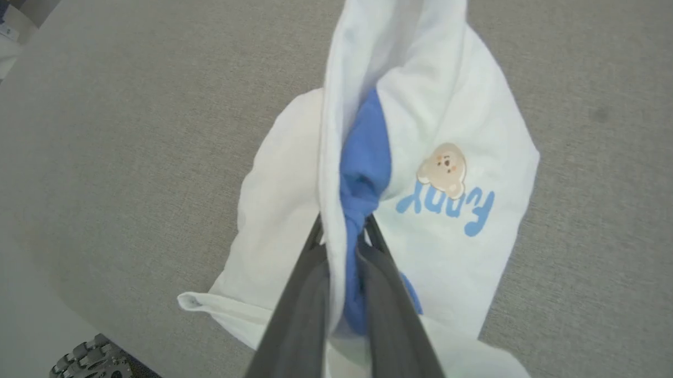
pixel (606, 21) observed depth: 21.6 cm
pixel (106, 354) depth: 22.8 cm
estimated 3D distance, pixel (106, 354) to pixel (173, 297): 8.6 cm
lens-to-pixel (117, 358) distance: 22.6 cm
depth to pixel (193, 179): 24.2 cm
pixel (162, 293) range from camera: 22.6 cm
